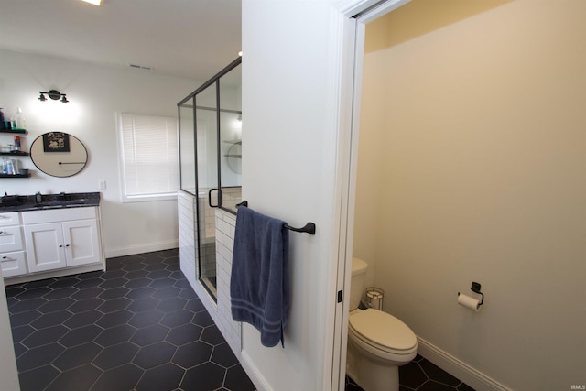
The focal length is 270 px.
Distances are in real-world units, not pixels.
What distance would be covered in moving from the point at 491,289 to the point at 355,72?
153cm

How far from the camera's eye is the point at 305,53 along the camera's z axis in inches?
43.4

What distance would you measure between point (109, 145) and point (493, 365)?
449 cm

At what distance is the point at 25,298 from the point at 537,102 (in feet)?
14.6

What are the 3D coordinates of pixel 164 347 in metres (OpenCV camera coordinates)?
(-0.99, 1.16, 2.04)

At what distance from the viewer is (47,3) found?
6.54 feet

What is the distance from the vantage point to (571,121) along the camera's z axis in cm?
128

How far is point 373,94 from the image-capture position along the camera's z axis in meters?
2.00

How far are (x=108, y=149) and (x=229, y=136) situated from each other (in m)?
2.34

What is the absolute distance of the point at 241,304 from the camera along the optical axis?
4.74ft

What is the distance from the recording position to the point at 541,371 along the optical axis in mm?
1426

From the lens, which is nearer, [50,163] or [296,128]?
[296,128]

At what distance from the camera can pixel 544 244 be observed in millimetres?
1386

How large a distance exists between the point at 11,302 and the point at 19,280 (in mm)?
534

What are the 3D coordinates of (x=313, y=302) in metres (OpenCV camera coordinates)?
(0.09, 0.46, 1.15)

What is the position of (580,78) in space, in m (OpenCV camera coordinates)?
(1.34, -0.54, 1.24)

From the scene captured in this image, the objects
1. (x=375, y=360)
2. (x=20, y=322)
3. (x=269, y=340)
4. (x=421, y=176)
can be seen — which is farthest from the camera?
(x=20, y=322)

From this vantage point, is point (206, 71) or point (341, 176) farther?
point (206, 71)

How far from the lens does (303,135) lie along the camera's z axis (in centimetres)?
113

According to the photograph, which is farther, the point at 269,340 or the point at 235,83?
the point at 235,83

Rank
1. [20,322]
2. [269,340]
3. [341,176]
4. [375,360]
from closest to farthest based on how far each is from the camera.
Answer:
[341,176] < [269,340] < [375,360] < [20,322]

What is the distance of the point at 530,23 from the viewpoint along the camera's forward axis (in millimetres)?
1362

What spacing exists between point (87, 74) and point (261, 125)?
3285 millimetres
